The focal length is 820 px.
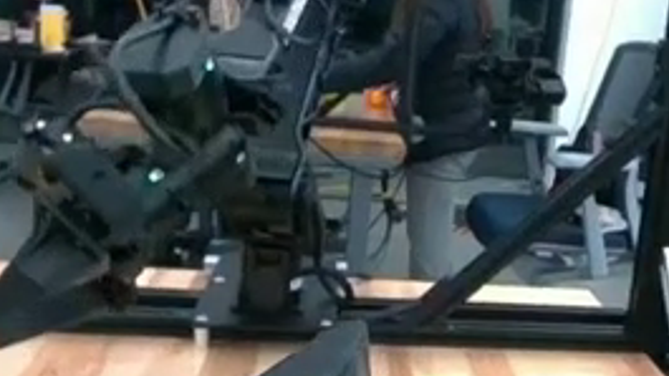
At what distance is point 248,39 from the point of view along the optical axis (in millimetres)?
637

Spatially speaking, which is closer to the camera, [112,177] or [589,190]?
[112,177]

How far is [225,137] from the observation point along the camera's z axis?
0.582 metres

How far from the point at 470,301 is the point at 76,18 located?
3.830 meters

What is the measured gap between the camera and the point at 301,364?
91 millimetres

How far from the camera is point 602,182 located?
0.740 meters

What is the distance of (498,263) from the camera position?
75.9 centimetres

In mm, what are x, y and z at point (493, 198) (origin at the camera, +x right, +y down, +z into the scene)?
(503, 32, 2529)

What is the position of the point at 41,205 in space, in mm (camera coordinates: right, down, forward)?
(-172, 11, 516)

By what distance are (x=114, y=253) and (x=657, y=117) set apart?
0.485 m

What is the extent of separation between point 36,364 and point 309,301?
0.766 feet

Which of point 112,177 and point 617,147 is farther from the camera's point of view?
point 617,147

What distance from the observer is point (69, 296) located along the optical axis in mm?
571

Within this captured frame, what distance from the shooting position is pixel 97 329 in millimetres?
760

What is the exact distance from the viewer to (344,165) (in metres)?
2.121

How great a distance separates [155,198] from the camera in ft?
1.781

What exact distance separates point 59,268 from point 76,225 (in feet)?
0.094

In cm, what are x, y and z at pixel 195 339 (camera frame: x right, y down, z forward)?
(-11.9, 13.4, 74.1)

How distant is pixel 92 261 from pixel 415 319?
34.3cm

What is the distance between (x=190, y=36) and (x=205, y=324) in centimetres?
28.4
